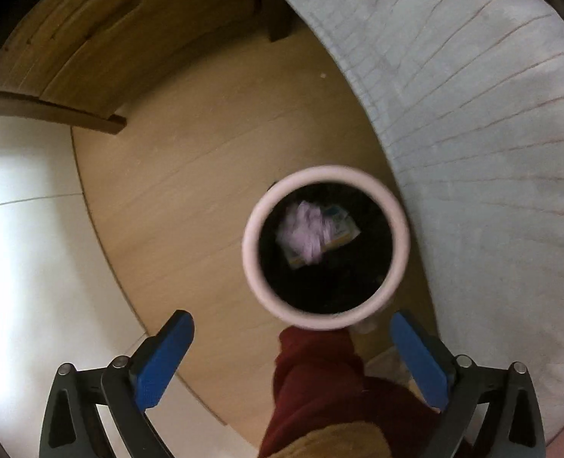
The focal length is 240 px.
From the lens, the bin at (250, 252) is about 23.8 cm away.
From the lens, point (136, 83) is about 33.4 cm away.
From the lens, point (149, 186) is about 46.6 cm away.
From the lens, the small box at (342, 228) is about 34.5 cm away.
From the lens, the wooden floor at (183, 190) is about 46.4 cm away.
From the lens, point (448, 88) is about 10.4 cm away.
